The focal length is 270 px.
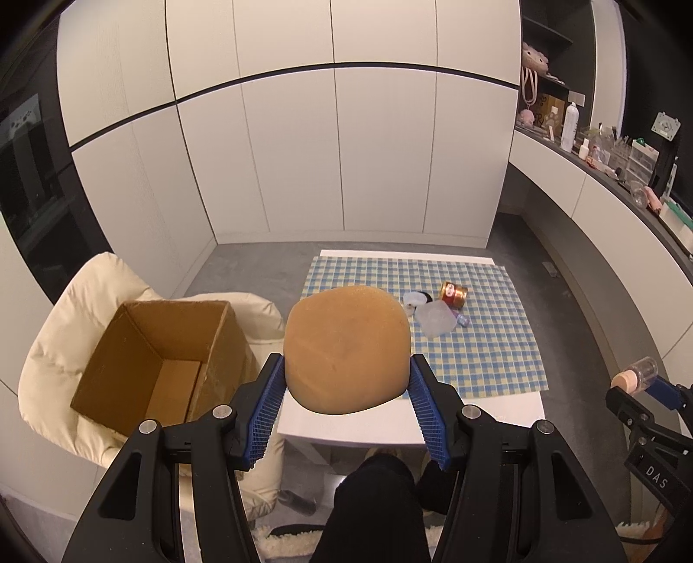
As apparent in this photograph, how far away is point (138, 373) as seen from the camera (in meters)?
0.473

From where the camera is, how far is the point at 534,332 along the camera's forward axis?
42.05 inches

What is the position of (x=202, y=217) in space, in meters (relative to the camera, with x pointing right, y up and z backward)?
(-0.920, 0.495, -1.495)

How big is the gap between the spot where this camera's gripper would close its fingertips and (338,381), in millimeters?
26

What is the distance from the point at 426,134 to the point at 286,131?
69.9 cm

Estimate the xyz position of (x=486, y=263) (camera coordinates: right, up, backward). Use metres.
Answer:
(0.440, 0.093, -0.742)

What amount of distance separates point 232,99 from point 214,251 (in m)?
1.011

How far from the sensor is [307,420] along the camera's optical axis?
45.4 centimetres

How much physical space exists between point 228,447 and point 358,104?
1.351m

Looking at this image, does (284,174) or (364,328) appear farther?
(284,174)

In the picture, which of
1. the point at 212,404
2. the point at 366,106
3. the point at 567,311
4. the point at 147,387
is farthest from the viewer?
the point at 567,311

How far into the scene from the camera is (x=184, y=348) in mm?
540

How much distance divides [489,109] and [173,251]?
183.0cm

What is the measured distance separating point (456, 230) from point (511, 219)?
80.6 cm

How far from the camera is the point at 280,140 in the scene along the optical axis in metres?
1.186

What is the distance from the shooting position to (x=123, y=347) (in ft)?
1.419

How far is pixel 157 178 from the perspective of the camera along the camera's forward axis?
1026 millimetres

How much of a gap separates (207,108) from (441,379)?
1.590 metres

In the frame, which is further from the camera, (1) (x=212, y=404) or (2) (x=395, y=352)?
(1) (x=212, y=404)

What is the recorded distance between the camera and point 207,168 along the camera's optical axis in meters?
1.299

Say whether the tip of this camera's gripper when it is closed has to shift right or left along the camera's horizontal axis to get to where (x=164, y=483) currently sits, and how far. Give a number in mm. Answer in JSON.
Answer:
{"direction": "left", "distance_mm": 48}

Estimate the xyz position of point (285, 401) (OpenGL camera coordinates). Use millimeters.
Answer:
(-116, -211, -483)

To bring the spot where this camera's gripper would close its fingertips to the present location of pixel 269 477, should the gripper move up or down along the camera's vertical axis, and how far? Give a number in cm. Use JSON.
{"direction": "down", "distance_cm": 32.5}

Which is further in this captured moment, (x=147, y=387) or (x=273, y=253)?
(x=273, y=253)

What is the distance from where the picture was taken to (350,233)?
158.1 centimetres

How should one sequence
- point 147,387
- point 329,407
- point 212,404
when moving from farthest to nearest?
point 147,387 → point 212,404 → point 329,407

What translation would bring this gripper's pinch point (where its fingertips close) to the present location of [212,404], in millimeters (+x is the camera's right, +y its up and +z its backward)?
(-195, -127, -201)
